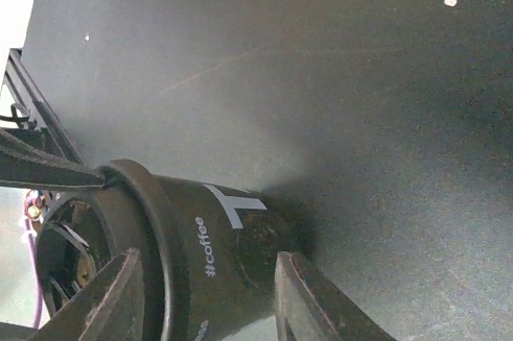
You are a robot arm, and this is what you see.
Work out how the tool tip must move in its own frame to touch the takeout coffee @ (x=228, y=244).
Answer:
0.8cm to the right, 3.6cm down, 5.0cm forward
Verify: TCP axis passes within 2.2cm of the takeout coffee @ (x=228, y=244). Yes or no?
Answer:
no
